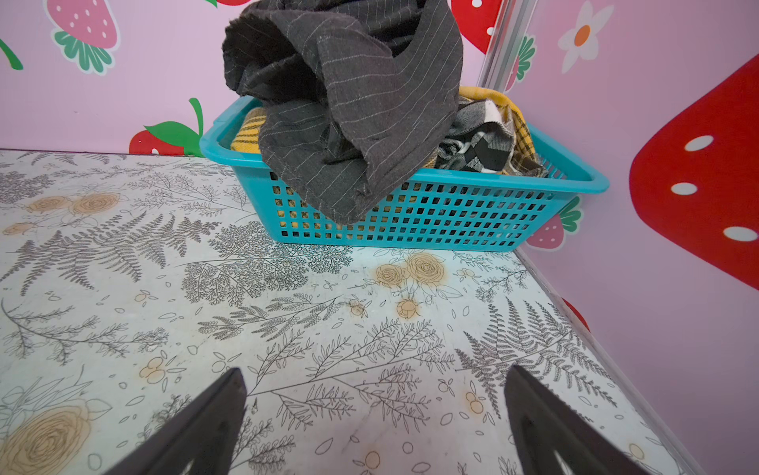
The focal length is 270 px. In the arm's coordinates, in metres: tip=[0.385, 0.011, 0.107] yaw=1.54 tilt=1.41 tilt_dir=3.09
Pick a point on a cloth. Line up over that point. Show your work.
Cloth: at (352, 70)
Where the gripper would land: (352, 473)
Error right in the image ≈ -0.022 m
Error up in the image ≈ 0.152 m
Image right, in the arm's axes = (cos(yaw), sin(yaw)) = (cos(1.54), sin(1.54)) = (0.031, 1.000)
Image up, in the arm's axes = (-sin(yaw), cos(yaw)) = (-1.000, 0.031)
Move = error right × image right + error up × image up = -0.022 × (0.031, 1.000) + 0.152 × (-1.000, 0.031) = (-0.153, -0.017) m
Goal = tip + move = (0.385, 0.011) + (-0.153, -0.017) = (0.232, -0.006) m
Distance to move = √((-0.153)² + (-0.017)²) = 0.154 m
Lined up already (within 0.02 m)? 0.154 ≥ 0.02, so no
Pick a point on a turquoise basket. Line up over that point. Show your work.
Turquoise basket: at (449, 210)
Where the gripper would land: (352, 473)
Error right in the image ≈ 0.078 m
Error up in the image ≈ 0.171 m
Image right, in the arm's axes = (cos(yaw), sin(yaw)) = (cos(1.54), sin(1.54)) = (0.031, 1.000)
Image up, in the arm's axes = (-sin(yaw), cos(yaw)) = (-1.000, 0.031)
Move = error right × image right + error up × image up = 0.078 × (0.031, 1.000) + 0.171 × (-1.000, 0.031) = (-0.169, 0.083) m
Goal = tip + move = (0.385, 0.011) + (-0.169, 0.083) = (0.216, 0.094) m
Distance to move = √((-0.169)² + 0.083²) = 0.188 m
Lined up already (within 0.02 m)? 0.188 ≥ 0.02, so no
